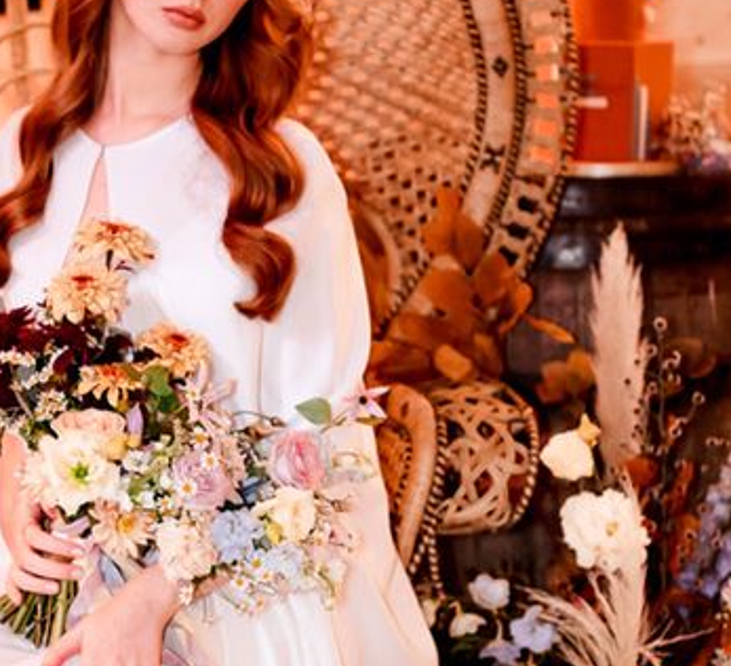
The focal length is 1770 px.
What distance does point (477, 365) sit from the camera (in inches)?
91.9

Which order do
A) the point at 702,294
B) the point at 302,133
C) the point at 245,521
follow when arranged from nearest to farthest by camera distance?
the point at 245,521 → the point at 302,133 → the point at 702,294

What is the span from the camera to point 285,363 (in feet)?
6.24

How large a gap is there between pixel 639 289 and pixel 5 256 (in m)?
0.82

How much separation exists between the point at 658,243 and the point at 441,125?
0.33 m

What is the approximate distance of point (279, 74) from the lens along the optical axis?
2009mm

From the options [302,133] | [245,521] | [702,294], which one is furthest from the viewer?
[702,294]

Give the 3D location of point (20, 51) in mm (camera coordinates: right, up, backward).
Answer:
(-536, 437, -2709)

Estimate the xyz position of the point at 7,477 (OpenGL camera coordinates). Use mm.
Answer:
(-382, -155, -1877)

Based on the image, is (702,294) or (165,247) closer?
(165,247)

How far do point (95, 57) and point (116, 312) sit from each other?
400mm

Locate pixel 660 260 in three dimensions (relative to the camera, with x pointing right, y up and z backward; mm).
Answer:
(391, 98, -2408)

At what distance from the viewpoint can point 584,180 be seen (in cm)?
240

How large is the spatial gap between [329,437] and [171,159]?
0.35 meters

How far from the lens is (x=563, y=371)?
2.30 meters

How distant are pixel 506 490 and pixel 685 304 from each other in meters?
0.39

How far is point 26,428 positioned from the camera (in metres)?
1.69

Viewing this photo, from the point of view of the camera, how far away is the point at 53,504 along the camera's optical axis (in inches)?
66.0

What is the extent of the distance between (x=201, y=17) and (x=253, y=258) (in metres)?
0.27

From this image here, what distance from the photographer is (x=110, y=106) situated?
78.4 inches

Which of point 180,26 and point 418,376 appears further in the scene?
point 418,376

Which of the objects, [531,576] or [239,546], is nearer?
[239,546]

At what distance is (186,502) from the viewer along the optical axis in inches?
64.9
